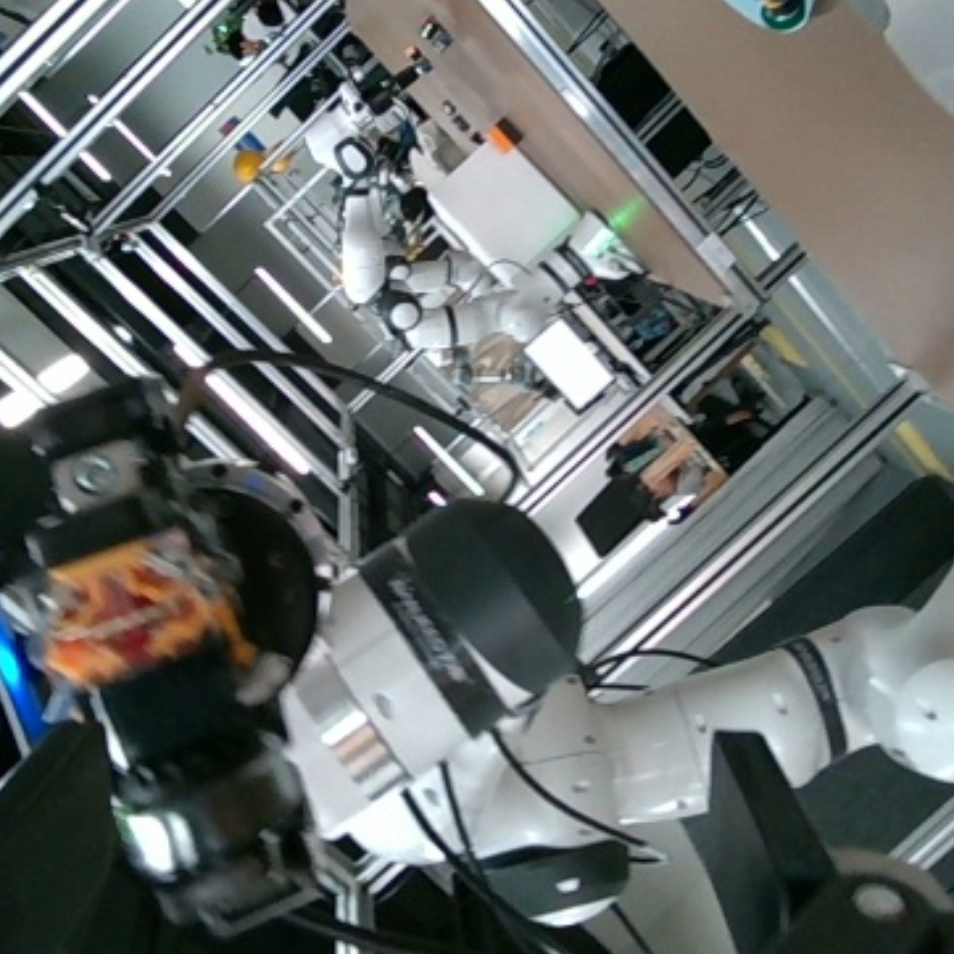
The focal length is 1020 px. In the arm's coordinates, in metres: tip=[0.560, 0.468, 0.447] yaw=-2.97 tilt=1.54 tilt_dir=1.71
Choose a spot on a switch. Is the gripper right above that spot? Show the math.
Switch: pixel (135, 620)
Going straight down, the gripper lands: right of the picture
Gap right in the picture: about -0.049 m
Gap up in the picture: about -0.144 m
Picture right, in the arm's axes = (cos(yaw), sin(yaw)) = (cos(-2.97), sin(-2.97)) = (-0.985, -0.171)
Picture up, in the arm's axes = (-sin(yaw), cos(yaw)) = (0.171, -0.985)
Move = gap right * picture right + gap up * picture up = -0.049 * (-0.985, -0.171) + (-0.144) * (0.171, -0.985) = (0.024, 0.150) m
Goal = tip + move = (0.560, 0.468) + (0.024, 0.150) = (0.584, 0.618) m
Distance to move = sqrt(0.024^2 + 0.150^2) = 0.152 m
Lined up (within 0.02 m)? 0.152 >= 0.02, so no
